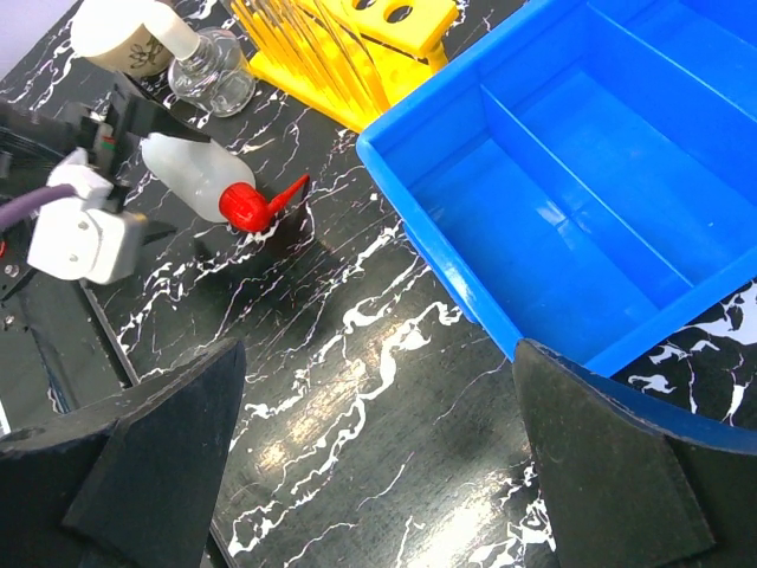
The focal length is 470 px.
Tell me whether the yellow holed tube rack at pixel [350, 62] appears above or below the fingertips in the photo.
above
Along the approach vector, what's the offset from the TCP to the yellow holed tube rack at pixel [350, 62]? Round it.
about 24 centimetres
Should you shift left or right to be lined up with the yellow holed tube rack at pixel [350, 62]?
left
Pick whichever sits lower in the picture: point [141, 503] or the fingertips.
point [141, 503]
